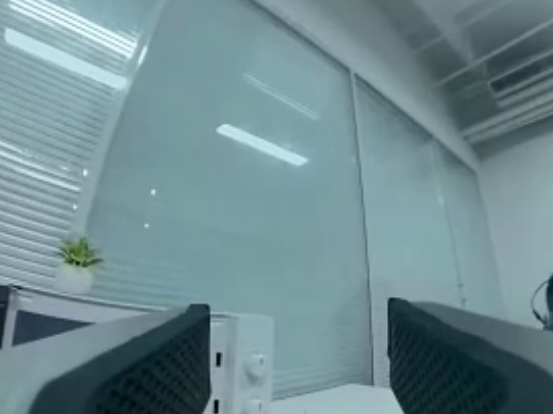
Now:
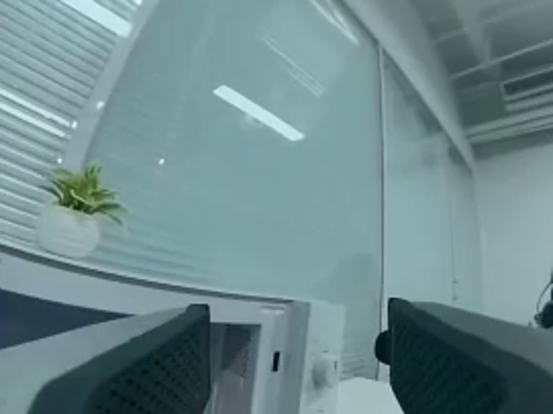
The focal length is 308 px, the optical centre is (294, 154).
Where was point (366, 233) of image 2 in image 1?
[347, 251]
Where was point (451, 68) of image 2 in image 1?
[438, 74]
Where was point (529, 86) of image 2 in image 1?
[517, 79]
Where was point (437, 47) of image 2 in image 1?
[419, 57]
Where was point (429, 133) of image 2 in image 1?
[422, 143]
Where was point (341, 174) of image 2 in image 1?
[316, 201]
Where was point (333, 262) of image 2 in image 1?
[313, 281]
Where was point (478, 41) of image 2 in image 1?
[459, 45]
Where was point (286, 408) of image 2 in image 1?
[227, 394]
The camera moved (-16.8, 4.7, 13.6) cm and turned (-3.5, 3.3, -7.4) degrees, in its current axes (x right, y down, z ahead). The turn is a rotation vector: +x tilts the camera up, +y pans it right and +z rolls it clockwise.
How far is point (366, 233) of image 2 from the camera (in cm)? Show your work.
Same point in image 1: (347, 251)
Lens distortion: small
With the camera's turn undone = (347, 251) rotated by (3.5, -3.3, 7.4) degrees = (317, 235)
Disparity in x = 317 - 366 = -49 px
Pixels from centre = 317 - 294 = 23 px
Depth = (focal length * move right - pixels from centre * move ahead) / disparity = (308 * (-16.8) - 23 * 13.6) / (-49) = (-5174.4 - 312.8) / (-49) = -5487.2 / (-49) = 112.0 cm
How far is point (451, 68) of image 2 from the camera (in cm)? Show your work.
Same point in image 1: (438, 74)
Lens distortion: too large to triangulate
Estimated depth ≈ 305.7 cm
